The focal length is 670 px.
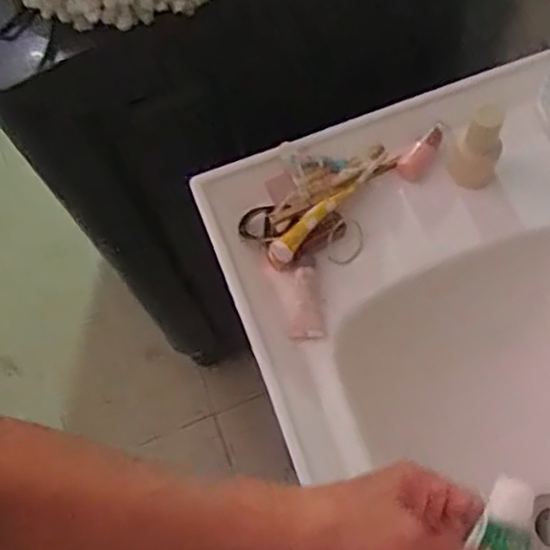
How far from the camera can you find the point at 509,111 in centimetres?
61.9

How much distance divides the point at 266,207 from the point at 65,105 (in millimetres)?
246

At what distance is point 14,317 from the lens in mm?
1506

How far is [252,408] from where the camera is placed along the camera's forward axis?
1334 mm

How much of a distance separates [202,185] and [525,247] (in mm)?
297

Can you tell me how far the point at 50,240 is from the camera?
4.713ft

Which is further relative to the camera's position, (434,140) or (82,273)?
(82,273)

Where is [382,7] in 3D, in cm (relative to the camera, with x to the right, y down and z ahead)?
(12.6, -31.2, 76.1)

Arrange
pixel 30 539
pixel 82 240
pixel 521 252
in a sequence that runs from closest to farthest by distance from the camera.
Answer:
pixel 30 539 < pixel 521 252 < pixel 82 240

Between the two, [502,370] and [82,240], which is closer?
[502,370]

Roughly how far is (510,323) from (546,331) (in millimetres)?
34

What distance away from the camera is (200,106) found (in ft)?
2.453

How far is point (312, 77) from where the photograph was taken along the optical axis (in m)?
0.805

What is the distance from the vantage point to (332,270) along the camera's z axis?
58.8cm

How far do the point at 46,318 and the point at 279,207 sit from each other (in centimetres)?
103.2

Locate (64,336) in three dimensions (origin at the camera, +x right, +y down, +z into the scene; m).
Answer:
(-0.451, 0.132, 1.499)

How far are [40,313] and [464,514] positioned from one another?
125.6cm

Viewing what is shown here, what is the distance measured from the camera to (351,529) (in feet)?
1.172

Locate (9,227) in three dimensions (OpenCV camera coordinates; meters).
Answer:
(-0.554, -0.101, 1.458)

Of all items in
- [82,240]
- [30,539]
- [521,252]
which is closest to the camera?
[30,539]

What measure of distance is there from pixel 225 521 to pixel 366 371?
28.2cm

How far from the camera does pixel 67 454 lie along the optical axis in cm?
37.3

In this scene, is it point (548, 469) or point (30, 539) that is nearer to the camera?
point (30, 539)
